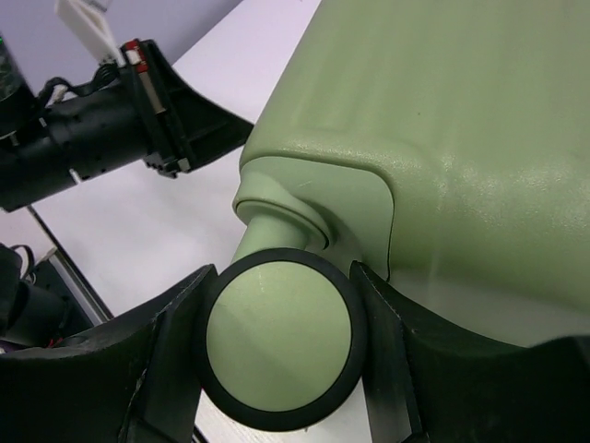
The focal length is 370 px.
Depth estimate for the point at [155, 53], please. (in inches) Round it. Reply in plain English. Along the camera's viewing axis, the point at [155, 53] is 10 inches out.
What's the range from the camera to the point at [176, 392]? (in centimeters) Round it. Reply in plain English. The point at [176, 392] lies at roughly 9 centimeters from the camera.
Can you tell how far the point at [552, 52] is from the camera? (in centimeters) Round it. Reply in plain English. The distance from the camera to the point at [552, 52] is 13 centimeters.
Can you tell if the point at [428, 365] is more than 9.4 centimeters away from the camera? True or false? False
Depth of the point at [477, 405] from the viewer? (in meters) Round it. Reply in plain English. From the viewpoint of this photo, the point at [477, 405] is 0.05 meters away.
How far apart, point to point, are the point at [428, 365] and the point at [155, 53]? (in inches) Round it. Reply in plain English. The actual distance between the point at [428, 365] and the point at [155, 53] is close to 11 inches.
